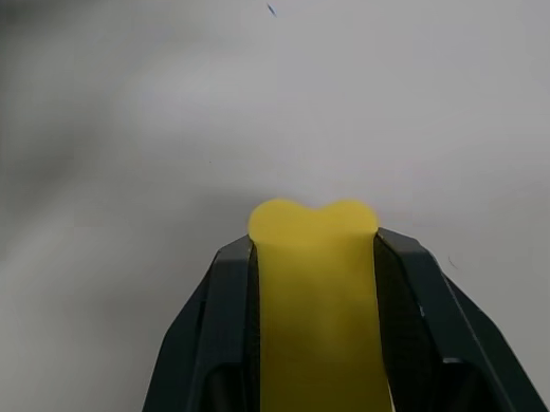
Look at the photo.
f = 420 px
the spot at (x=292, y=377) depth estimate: 0.083 metres
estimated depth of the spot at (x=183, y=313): 0.070 metres
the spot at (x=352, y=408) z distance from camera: 0.080 metres
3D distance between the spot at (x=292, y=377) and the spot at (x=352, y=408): 0.013 metres
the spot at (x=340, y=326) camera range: 0.086 metres
